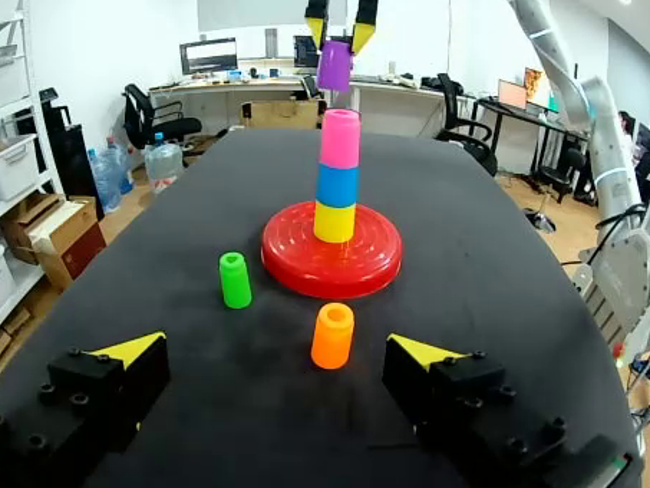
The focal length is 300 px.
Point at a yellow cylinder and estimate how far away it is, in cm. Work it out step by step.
Location: (333, 223)
Opposite edges: (315, 221), (353, 225)
Size in the image = √((353 - 315)² + (225 - 221)²) = 38 px
Actual size ≈ 4.4 cm
Distance = focal length · actual size / size in the image = 300 · 4.4 / 38 = 34.7 cm
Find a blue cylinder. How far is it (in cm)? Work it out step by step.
Location: (336, 188)
Opposite edges: (319, 185), (356, 188)
Size in the image = √((356 - 319)² + (188 - 185)²) = 37 px
Actual size ≈ 4.0 cm
Distance = focal length · actual size / size in the image = 300 · 4.0 / 37 = 32.4 cm
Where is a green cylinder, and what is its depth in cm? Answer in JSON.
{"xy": [234, 277], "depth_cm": 27.5}
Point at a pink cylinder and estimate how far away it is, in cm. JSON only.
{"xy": [340, 141], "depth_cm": 28.8}
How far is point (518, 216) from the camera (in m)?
0.449
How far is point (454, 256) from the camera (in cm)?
35.7
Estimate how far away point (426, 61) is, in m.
2.304
